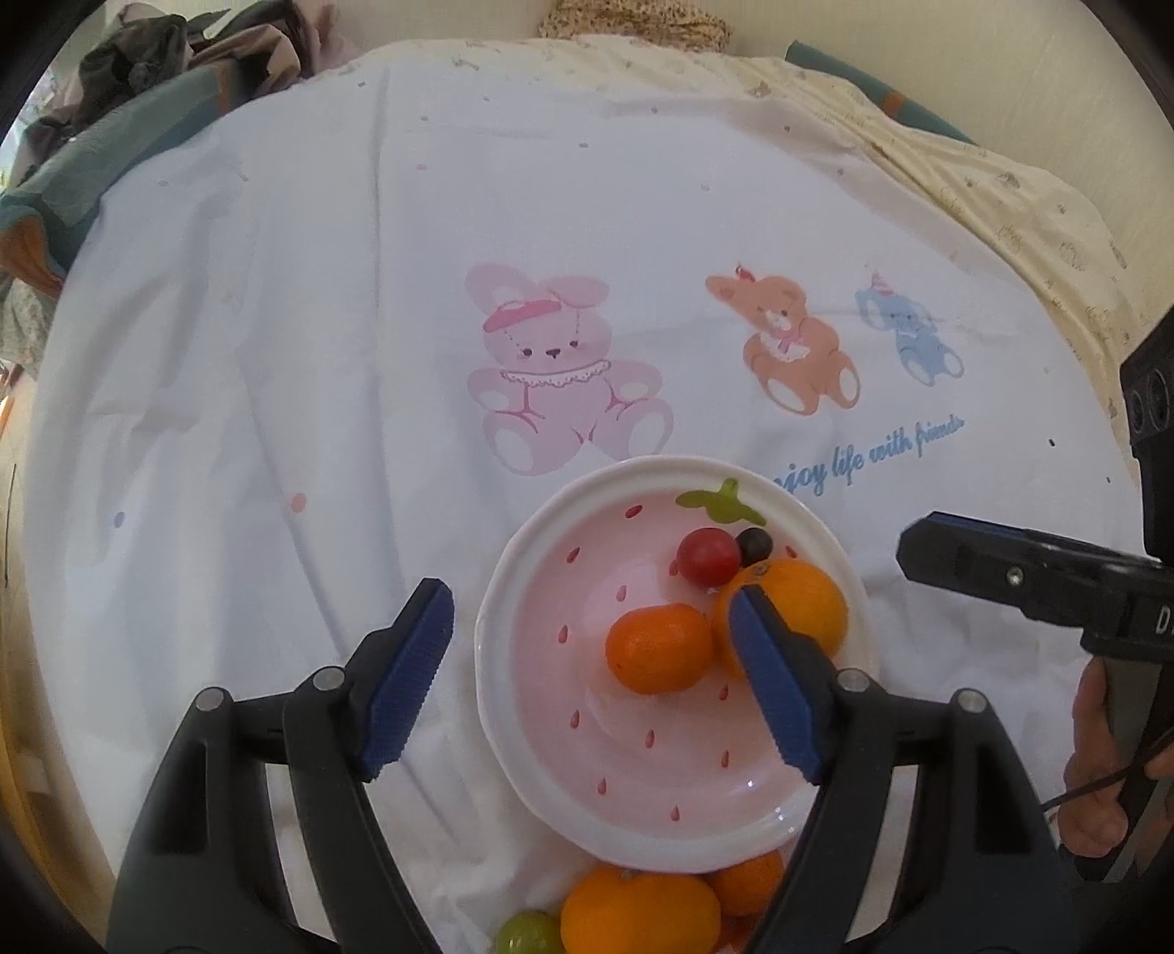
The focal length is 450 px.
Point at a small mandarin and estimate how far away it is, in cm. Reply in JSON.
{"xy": [659, 648], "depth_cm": 16.8}
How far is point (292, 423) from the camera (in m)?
0.20
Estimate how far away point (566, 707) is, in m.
0.18
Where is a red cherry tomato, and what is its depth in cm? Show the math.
Pixel: (706, 556)
Edge pixels: (692, 584), (725, 531)
Size in pixels = √((725 - 692)² + (584 - 531)²) = 62 px
True size ≈ 3.0 cm
Depth = focal length × true size / size in pixels = 450 × 3.0 / 62 = 21.8 cm
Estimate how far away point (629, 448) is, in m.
0.24
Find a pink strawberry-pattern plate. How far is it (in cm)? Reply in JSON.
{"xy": [639, 800], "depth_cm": 15.8}
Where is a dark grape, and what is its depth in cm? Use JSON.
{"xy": [754, 545], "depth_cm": 21.5}
